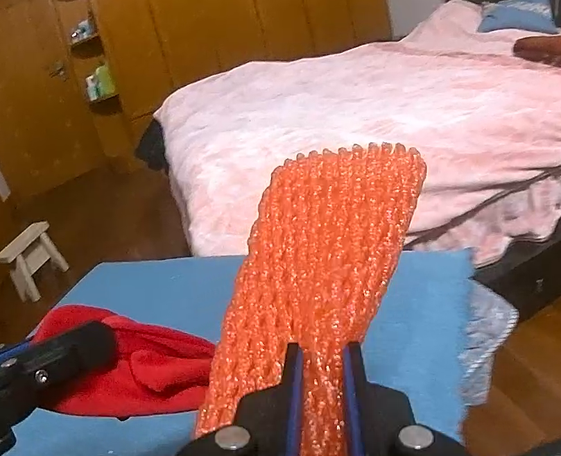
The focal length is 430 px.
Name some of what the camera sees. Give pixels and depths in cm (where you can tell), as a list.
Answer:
- pink cover [425, 125]: 82.0 cm
- orange foam net sleeve [328, 277]
- small wooden stool [33, 257]: 179.1 cm

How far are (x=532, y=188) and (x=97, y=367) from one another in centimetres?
89.5

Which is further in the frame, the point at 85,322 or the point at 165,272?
the point at 165,272

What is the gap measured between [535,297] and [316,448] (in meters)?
1.01

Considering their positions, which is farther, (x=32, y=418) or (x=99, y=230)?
(x=99, y=230)

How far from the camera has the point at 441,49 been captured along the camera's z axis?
177.3 centimetres

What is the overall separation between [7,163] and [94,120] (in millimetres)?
1018

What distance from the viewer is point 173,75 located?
9.696ft

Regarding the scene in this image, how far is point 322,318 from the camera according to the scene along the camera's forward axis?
0.423ft

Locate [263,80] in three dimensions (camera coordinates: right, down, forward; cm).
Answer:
(-7.7, -60.9, 168.5)

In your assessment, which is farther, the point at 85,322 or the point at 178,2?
the point at 178,2

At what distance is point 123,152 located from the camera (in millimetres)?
3239

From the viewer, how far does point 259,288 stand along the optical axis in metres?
0.15

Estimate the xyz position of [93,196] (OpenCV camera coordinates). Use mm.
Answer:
(-1366, -239, 2883)

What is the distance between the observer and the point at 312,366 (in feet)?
0.39

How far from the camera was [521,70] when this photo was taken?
1141mm

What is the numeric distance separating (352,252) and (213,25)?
3.20m

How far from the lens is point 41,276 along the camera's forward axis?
193.6 centimetres
